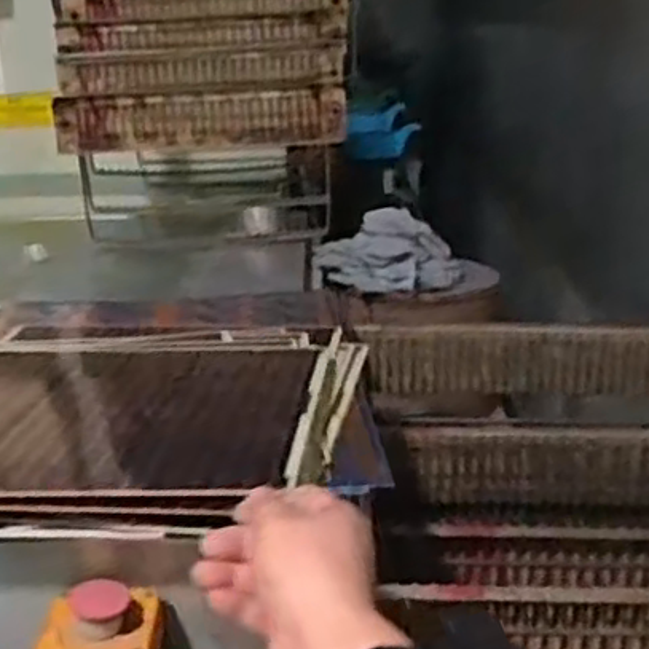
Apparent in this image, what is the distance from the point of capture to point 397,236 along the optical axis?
136.7 centimetres

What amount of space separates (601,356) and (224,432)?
0.490 metres

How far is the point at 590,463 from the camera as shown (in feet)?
3.236

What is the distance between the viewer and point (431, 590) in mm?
657

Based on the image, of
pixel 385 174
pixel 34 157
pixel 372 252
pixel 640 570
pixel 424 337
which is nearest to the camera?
pixel 640 570

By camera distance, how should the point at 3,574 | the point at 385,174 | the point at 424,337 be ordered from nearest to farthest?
the point at 3,574 → the point at 424,337 → the point at 385,174

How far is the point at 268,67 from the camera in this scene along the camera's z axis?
139.7 cm

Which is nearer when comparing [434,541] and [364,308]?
[434,541]

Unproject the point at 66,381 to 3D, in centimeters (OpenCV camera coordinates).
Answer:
(-24.1, 5.3, 89.9)

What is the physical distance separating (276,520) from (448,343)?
2.191 ft

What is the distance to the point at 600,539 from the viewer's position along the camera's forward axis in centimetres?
81.2

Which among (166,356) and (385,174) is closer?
(166,356)

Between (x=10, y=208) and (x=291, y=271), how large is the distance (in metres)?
0.772

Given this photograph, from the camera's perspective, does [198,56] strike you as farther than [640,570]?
Yes

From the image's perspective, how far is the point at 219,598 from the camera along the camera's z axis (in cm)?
53.7

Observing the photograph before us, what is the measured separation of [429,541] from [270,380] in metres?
0.196

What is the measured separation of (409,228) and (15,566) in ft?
2.814

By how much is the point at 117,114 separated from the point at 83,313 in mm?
412

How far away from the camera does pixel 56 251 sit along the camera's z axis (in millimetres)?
1954

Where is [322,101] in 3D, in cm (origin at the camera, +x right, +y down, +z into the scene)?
(-0.3, -30.1, 135.7)

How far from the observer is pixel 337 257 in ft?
4.545

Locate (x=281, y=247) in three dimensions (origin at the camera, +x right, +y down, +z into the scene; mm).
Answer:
(-65, -114, 1478)

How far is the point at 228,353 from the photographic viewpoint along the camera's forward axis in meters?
0.868
